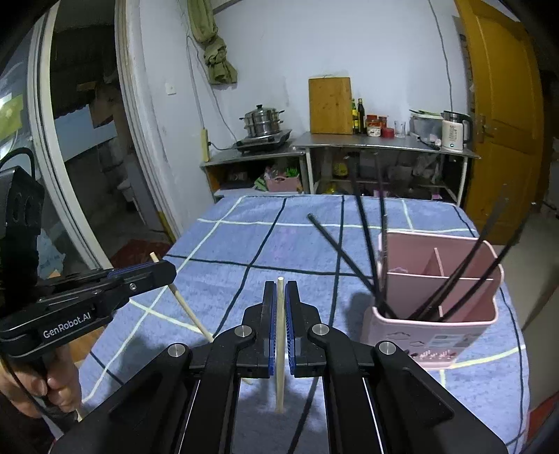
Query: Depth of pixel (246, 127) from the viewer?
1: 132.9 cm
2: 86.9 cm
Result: 1
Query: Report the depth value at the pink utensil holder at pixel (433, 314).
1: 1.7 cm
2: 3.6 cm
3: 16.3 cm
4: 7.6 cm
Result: 3
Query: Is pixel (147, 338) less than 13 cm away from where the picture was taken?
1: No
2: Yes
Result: 1
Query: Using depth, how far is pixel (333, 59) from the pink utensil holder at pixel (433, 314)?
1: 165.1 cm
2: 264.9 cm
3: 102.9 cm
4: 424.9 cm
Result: 1
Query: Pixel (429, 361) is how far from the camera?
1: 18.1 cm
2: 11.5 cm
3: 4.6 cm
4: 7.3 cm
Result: 1
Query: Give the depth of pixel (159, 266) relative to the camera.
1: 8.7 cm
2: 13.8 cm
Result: 2
